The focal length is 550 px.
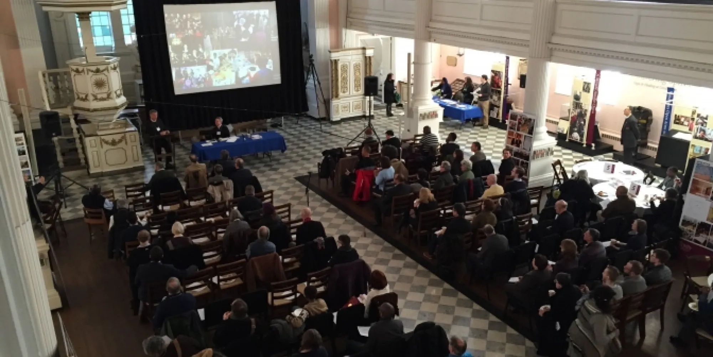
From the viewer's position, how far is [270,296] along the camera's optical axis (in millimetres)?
6652

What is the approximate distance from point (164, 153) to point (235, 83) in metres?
3.17

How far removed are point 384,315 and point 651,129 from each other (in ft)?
35.1

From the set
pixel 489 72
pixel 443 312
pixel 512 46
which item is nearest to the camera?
pixel 443 312

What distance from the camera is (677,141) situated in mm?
12117

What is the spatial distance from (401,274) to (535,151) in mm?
4476

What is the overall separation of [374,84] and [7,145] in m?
13.0

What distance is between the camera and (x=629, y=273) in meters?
6.11

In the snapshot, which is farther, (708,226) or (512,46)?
(512,46)

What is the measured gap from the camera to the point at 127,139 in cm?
1250

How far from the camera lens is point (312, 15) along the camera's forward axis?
1623 cm

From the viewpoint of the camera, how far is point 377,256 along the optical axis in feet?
28.9

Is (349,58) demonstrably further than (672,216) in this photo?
Yes

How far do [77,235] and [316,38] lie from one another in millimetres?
9250

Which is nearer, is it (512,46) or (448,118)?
(512,46)

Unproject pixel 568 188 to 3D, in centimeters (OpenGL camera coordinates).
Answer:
(344, -16, -894)

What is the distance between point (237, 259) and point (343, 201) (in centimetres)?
336

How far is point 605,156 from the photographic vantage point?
537 inches

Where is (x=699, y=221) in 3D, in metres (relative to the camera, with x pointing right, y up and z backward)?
(4.98, -0.63, -7.99)

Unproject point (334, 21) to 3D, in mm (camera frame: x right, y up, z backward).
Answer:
(-668, 4688, -16531)

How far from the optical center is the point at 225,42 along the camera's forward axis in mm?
14391

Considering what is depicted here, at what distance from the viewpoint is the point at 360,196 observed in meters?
10.6

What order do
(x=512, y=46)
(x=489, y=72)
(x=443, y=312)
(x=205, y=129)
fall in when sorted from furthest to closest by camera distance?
(x=489, y=72), (x=205, y=129), (x=512, y=46), (x=443, y=312)
